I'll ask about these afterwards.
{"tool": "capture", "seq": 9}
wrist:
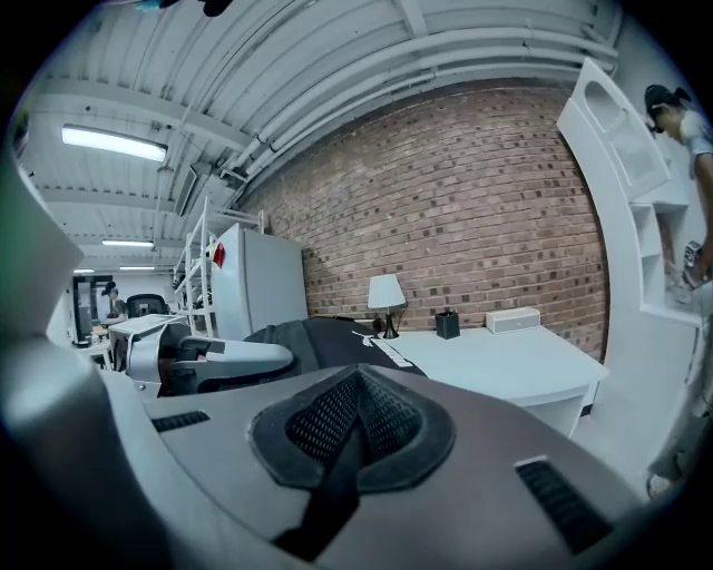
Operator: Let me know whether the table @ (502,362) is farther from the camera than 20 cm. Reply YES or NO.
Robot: YES.
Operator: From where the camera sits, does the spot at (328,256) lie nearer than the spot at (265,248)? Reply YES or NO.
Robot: NO.
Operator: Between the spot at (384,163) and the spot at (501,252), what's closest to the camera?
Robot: The spot at (501,252).
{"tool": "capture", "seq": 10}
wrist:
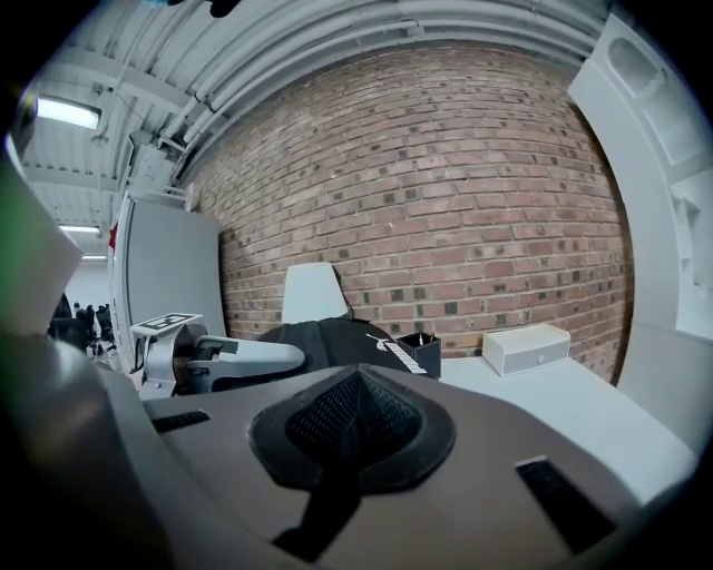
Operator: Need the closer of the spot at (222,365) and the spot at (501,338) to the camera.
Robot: The spot at (222,365).
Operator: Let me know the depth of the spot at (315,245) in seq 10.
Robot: 68.1 cm.
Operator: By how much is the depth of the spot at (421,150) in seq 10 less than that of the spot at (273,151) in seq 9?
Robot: 81.5 cm.
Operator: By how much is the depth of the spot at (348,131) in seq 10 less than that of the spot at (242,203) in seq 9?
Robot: 144.6 cm.
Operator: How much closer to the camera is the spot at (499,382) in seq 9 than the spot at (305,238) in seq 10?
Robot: 34.5 cm.
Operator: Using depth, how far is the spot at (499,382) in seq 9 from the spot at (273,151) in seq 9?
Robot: 226.3 cm.
